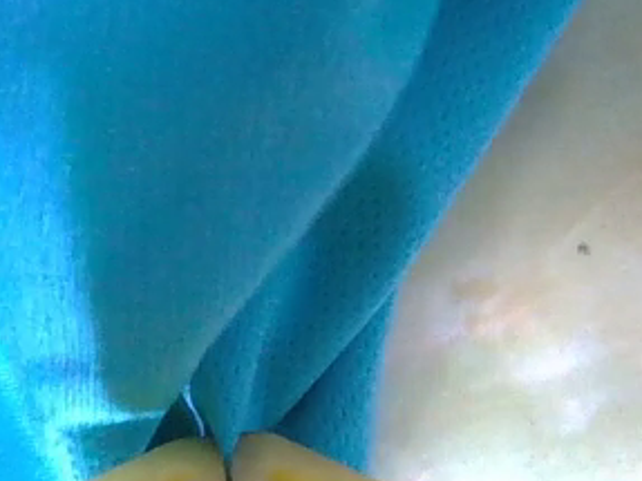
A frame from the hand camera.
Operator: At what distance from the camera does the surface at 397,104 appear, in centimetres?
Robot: 12.0 cm
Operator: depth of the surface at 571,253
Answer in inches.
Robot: 5.3 in
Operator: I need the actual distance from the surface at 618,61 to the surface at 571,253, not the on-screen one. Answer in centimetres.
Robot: 2.9 cm
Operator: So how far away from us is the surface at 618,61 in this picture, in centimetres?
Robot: 12.5 cm
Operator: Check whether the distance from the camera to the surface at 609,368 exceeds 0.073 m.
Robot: yep
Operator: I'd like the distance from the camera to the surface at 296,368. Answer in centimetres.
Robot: 12.5 cm
